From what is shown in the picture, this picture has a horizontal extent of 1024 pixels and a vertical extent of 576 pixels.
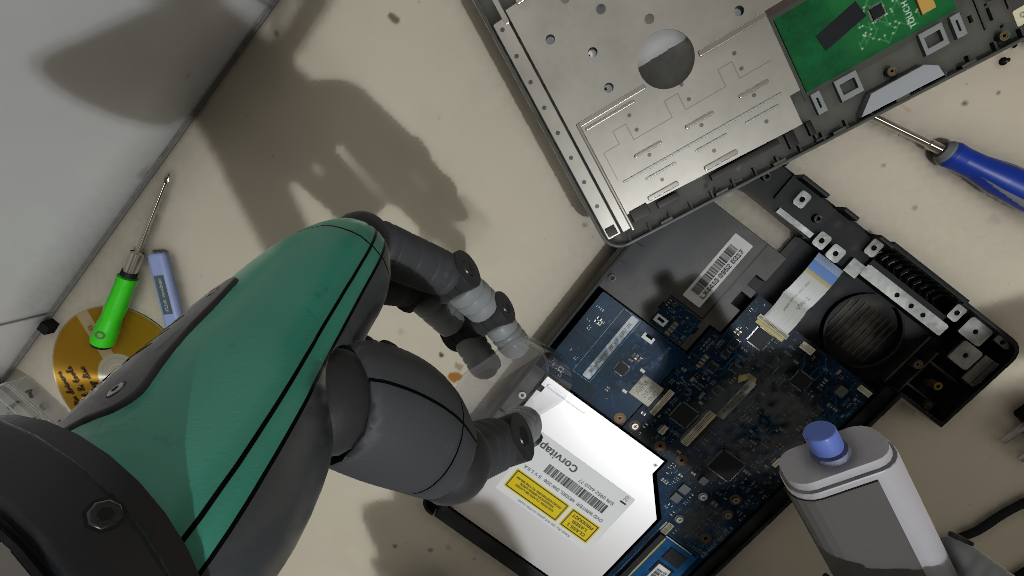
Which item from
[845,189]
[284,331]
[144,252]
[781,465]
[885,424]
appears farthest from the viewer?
[144,252]

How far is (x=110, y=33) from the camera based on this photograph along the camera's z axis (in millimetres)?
247

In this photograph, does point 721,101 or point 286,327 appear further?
point 721,101

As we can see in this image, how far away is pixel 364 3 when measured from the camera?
0.313 m

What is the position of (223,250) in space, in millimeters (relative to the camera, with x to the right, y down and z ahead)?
(-218, -28, 356)

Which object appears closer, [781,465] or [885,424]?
[781,465]

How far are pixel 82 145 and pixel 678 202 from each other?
36.0 cm

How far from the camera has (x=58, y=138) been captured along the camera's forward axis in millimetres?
269

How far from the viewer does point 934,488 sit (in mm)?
345

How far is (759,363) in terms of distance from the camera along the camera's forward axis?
323 millimetres

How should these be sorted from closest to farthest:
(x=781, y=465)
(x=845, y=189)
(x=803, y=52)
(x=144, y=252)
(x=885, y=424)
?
1. (x=781, y=465)
2. (x=803, y=52)
3. (x=845, y=189)
4. (x=885, y=424)
5. (x=144, y=252)

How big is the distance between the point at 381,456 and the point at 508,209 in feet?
0.827

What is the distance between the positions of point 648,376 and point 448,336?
184 mm

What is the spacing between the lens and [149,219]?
35.1cm

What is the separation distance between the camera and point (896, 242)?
31.4 cm

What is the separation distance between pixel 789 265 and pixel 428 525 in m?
0.339

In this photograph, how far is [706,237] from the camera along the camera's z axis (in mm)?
309

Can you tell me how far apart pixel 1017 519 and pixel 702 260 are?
308 millimetres

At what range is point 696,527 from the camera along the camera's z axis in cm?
35.0

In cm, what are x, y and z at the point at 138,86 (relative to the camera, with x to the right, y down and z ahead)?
(-22.6, -12.2, 28.5)

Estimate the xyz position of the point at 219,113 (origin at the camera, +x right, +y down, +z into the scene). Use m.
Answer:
(-0.209, -0.124, 0.336)

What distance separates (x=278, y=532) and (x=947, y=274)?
0.410m

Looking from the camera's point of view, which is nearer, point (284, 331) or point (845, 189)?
point (284, 331)
